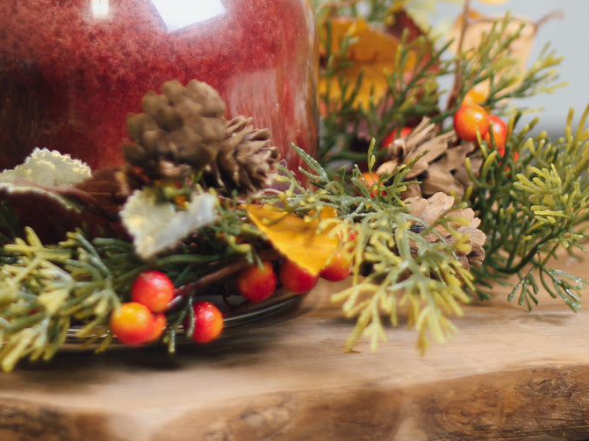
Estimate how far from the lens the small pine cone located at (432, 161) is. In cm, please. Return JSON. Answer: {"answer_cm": 51.6}
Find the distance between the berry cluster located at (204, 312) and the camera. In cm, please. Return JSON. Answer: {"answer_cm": 45.2}
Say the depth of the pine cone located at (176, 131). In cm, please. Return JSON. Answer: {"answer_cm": 43.4}
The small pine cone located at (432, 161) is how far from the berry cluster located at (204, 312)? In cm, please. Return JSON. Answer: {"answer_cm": 10.2}
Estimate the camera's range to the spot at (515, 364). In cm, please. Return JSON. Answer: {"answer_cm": 46.1}
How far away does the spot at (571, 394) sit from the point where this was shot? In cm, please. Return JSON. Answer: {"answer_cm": 46.4}
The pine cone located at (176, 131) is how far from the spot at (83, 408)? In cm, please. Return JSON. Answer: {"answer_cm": 7.4}
